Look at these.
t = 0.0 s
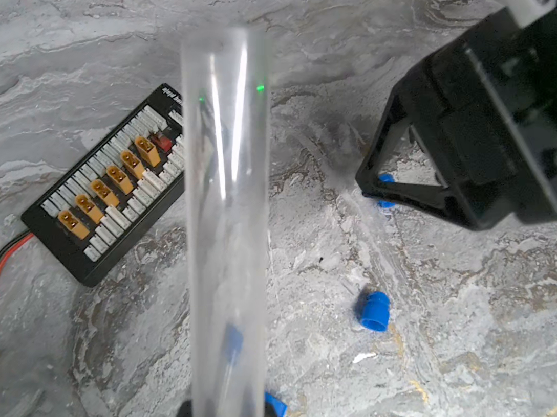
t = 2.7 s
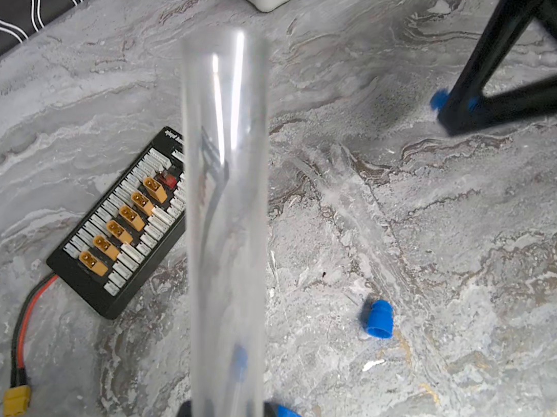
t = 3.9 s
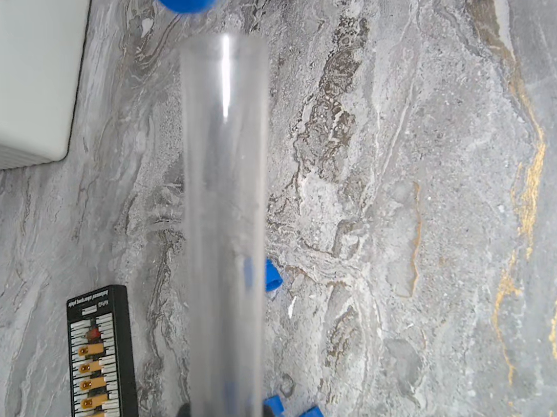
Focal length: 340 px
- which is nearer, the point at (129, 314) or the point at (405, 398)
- the point at (405, 398)
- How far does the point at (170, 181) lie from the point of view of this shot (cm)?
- 32 cm
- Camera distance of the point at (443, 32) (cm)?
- 25 cm
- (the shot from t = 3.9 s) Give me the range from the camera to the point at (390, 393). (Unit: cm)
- 21 cm
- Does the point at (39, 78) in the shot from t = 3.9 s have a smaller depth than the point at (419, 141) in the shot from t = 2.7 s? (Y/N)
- N
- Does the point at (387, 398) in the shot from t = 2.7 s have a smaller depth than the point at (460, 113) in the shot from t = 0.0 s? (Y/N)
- N
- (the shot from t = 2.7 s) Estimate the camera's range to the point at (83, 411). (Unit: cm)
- 21 cm
